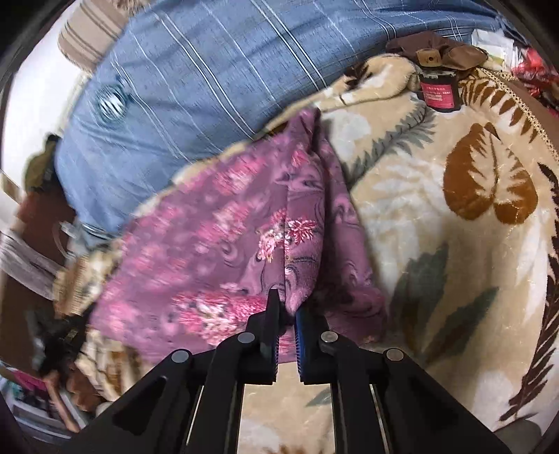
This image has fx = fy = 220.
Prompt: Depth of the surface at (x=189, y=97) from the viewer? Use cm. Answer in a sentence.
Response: Along the camera's viewing axis, the surface at (x=189, y=97) is 31.3 centimetres out.

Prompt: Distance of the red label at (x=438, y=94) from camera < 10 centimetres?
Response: No.

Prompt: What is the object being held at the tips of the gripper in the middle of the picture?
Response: It is a piece of purple fabric with a pink floral pattern.

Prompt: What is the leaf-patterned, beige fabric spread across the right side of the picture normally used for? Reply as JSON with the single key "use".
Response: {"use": "covering a bed"}

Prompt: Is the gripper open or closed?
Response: The gripper is closed, with its fingertips pinched together.

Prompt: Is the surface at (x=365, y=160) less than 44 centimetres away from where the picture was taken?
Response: Yes.

